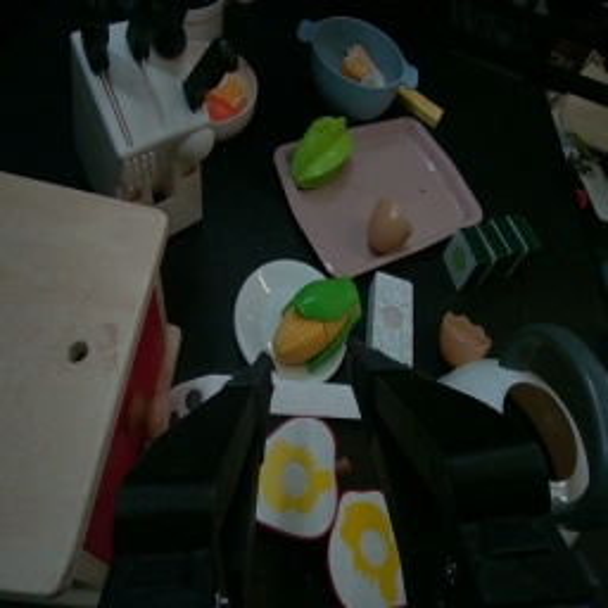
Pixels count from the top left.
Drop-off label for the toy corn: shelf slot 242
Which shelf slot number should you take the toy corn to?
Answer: Slot 242
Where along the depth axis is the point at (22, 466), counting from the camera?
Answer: approx. 0.165 m
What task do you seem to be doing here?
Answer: I seem to be handling toy food and kitchen items on a dark tabletop.
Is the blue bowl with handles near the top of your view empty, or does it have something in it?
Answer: It has something in it
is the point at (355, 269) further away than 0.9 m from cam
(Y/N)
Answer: N
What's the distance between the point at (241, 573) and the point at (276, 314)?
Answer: approx. 0.299 m
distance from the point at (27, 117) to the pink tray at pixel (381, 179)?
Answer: approx. 0.432 m
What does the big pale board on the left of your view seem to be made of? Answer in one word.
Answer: Wood
